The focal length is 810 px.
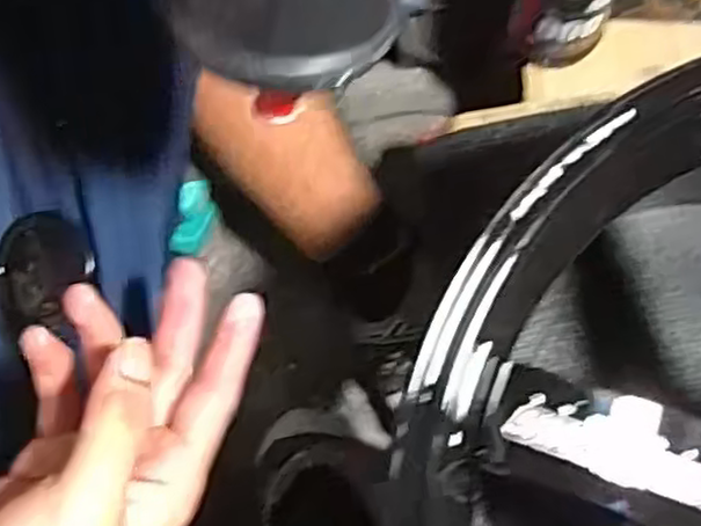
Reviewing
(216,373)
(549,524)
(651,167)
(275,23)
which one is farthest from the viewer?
(549,524)

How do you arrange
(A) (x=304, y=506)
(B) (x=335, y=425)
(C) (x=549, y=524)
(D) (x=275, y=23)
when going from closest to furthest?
(D) (x=275, y=23), (C) (x=549, y=524), (A) (x=304, y=506), (B) (x=335, y=425)

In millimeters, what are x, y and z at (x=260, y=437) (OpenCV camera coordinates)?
(-78, 147, 737)

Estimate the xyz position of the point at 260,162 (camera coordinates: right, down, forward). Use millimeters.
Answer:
(-69, -77, 615)

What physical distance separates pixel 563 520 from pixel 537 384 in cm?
25.7

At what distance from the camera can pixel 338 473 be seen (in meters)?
0.647

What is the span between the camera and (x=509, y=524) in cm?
58.3

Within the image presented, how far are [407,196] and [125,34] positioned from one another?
0.272 m

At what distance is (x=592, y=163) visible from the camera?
0.381 metres

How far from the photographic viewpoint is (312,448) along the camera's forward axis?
669 millimetres

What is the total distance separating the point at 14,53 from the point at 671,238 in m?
0.535

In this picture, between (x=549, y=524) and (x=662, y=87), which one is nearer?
(x=662, y=87)

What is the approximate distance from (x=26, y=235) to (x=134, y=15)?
26.5cm

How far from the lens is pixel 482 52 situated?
818 mm

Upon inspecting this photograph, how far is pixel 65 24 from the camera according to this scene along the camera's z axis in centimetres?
64.5

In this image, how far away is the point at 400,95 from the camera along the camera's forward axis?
842 mm

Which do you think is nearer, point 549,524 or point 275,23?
point 275,23

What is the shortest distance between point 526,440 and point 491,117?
34.6 cm

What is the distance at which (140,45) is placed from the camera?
2.190 feet

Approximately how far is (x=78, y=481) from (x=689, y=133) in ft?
1.052

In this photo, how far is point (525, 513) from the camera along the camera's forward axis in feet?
1.908

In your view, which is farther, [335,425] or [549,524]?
[335,425]

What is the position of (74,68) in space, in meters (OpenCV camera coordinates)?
(-0.230, -0.162, 0.664)
